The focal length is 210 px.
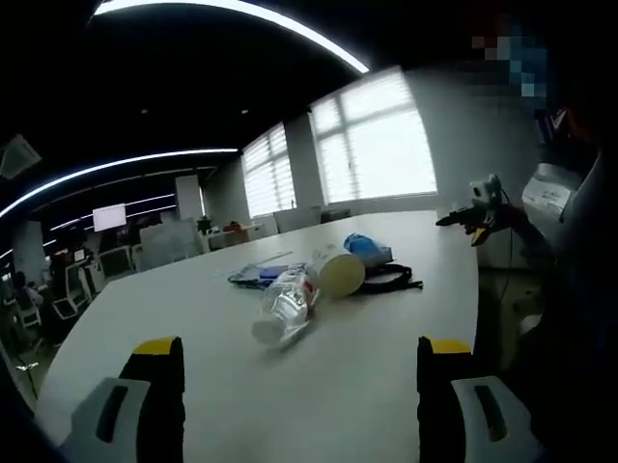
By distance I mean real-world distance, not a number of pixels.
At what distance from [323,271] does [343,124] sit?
3.042 m

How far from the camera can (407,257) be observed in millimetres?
444

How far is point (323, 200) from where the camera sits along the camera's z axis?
3254 mm

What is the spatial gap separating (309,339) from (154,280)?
0.687 m

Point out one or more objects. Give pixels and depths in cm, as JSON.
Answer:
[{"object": "cluttered white bench", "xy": [386, 367], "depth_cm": 14.9}]

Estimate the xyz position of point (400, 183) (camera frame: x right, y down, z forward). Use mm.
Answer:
(1189, -771, 2297)

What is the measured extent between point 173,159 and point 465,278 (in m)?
6.049

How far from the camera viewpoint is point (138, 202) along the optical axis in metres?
4.394

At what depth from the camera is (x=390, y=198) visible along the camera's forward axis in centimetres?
243.5

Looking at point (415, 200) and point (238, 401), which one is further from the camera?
point (415, 200)

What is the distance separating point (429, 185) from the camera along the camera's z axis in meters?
2.018

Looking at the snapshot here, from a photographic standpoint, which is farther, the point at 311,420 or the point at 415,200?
the point at 415,200

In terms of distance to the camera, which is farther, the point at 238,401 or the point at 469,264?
the point at 469,264

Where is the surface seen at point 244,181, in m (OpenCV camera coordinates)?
(-1.592, -1.656, 5.024)

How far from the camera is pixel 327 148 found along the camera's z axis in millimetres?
2971

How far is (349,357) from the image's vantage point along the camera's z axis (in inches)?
6.87

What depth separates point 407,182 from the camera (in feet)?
7.270

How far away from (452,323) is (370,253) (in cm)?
20.9
